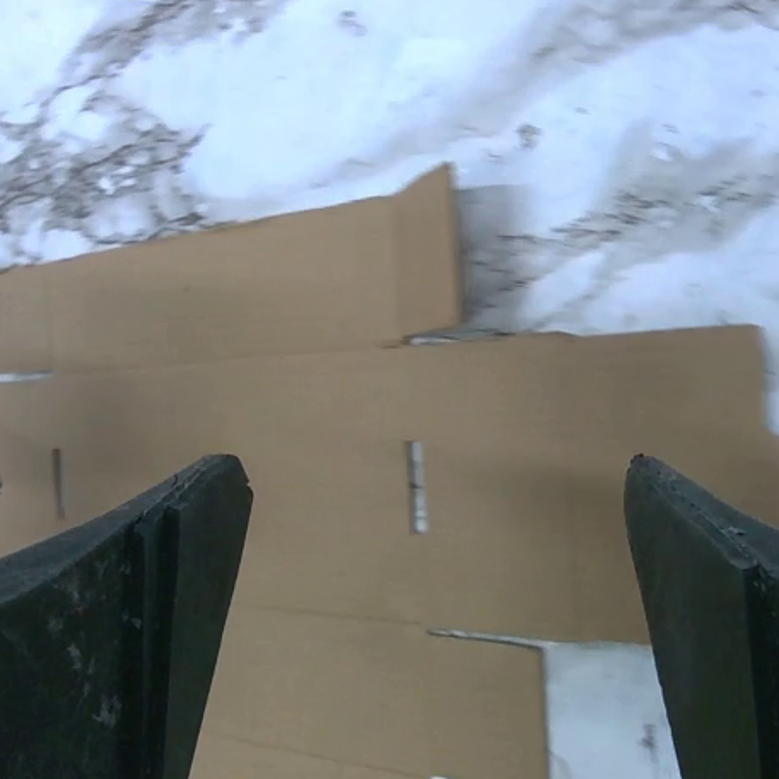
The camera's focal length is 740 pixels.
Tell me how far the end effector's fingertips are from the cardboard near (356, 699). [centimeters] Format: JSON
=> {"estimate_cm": 13.9}
